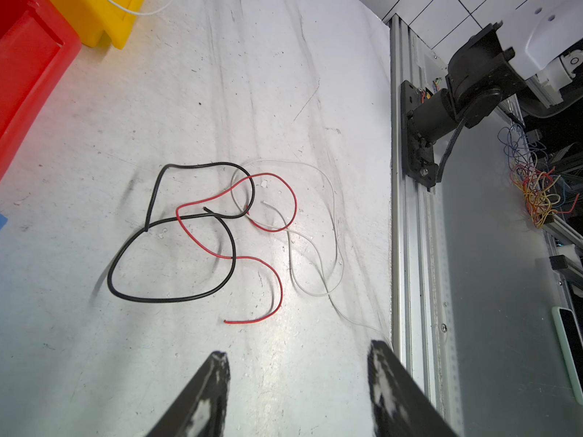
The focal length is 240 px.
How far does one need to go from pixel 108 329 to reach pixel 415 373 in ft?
0.998

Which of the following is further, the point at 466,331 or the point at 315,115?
the point at 466,331

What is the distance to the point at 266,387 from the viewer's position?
19.7 centimetres

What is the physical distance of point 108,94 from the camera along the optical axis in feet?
0.637

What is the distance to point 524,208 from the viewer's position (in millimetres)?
607

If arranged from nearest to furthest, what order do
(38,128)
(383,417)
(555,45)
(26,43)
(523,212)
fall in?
(383,417) → (26,43) → (38,128) → (555,45) → (523,212)

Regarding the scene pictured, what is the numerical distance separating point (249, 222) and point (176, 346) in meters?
0.108

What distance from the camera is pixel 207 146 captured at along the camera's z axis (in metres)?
0.227

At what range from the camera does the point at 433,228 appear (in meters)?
0.381

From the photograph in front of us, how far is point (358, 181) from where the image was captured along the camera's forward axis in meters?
0.324

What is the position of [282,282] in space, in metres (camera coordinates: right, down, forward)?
(-0.008, 0.056, 0.229)

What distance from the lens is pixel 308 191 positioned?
27.5 centimetres

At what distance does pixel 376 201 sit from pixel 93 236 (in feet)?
0.996

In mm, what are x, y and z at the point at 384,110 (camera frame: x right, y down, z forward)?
(151, -165, 407)

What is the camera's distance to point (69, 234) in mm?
158

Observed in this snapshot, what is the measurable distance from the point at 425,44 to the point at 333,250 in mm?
565

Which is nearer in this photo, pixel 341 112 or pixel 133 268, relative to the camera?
pixel 133 268

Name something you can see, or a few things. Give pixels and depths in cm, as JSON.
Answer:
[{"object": "marble tabletop", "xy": [74, 339], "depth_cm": 14.6}]
